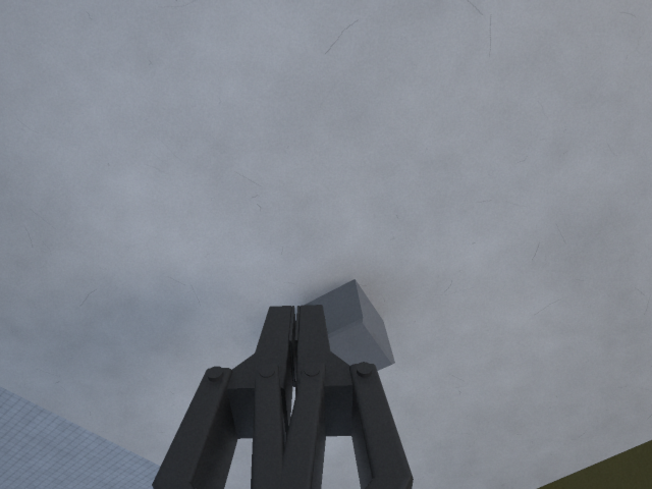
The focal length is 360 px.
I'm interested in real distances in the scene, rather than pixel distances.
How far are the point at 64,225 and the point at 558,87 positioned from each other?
9.01 inches

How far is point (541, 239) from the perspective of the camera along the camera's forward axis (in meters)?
0.184

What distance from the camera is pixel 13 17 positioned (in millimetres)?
128

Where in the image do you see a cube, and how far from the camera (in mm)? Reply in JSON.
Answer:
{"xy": [355, 327], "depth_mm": 162}

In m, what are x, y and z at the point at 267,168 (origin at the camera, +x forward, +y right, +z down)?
(0.159, -0.027, -0.034)

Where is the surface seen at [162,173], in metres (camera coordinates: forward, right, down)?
(0.158, -0.074, -0.032)

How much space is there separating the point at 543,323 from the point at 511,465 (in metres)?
0.143

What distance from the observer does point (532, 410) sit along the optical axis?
24.8cm

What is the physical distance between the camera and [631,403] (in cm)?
24.9

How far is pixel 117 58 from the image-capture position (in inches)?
5.35

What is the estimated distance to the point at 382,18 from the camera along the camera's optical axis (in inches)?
5.30

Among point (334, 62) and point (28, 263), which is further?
point (28, 263)

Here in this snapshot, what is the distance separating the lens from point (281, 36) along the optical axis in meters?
0.135

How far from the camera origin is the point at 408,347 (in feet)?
0.707

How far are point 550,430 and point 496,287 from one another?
14.3 centimetres

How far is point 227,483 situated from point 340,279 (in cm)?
20.6
